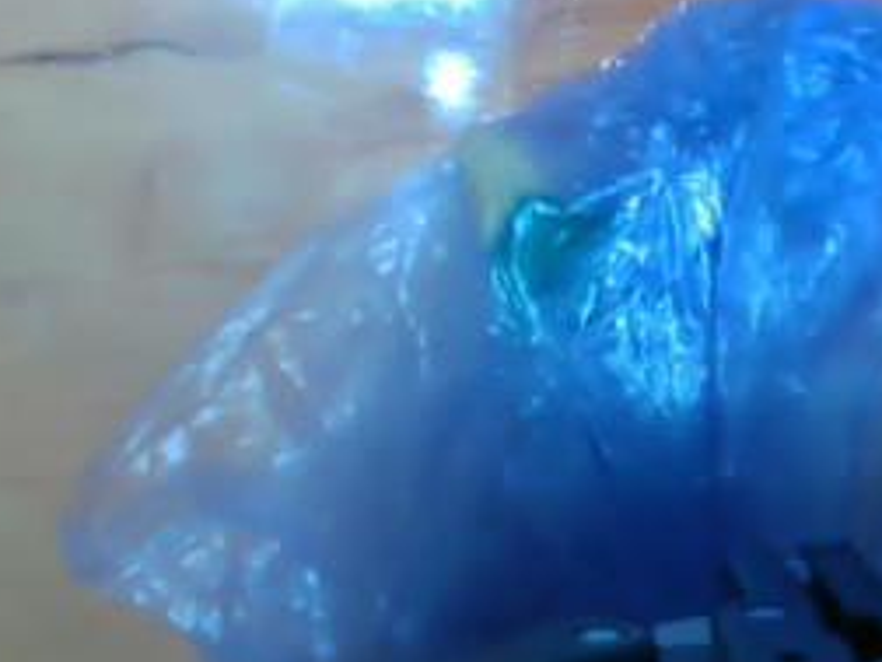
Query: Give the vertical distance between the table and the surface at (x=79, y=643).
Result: About 0.0in
